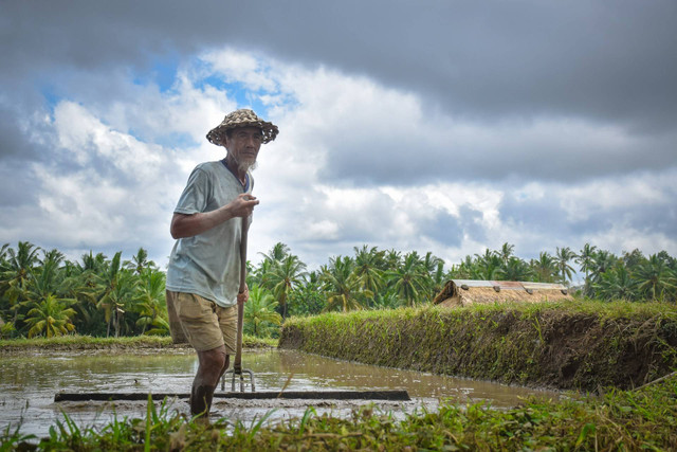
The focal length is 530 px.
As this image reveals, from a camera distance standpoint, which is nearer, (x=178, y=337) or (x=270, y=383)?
(x=178, y=337)

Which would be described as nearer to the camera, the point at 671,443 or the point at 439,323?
the point at 671,443

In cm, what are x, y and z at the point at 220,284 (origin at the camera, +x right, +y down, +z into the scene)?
(-77, 38, 345)

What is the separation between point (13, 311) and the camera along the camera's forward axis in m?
42.1

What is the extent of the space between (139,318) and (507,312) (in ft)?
130

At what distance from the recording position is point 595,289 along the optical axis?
5391cm

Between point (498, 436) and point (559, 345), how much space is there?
5253mm

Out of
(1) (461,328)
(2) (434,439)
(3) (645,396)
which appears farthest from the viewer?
(1) (461,328)

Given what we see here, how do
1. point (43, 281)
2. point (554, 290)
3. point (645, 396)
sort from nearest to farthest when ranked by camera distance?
1. point (645, 396)
2. point (554, 290)
3. point (43, 281)

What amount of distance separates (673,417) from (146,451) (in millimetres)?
2668

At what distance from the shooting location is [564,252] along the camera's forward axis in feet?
229

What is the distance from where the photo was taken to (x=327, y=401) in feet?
14.7

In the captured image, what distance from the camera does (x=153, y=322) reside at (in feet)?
127

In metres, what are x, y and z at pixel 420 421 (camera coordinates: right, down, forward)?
(0.38, 0.91, 2.44)

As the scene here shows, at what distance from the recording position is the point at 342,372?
983 cm

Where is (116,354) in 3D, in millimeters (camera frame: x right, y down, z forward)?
(-8461, 4887, 20078)

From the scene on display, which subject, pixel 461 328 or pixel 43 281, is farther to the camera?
pixel 43 281

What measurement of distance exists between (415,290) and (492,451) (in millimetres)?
45902

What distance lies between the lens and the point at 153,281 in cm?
3853

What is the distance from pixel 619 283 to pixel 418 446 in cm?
5511

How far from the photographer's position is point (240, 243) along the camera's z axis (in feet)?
12.2

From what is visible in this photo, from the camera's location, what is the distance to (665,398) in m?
3.42

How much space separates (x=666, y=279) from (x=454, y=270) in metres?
19.3
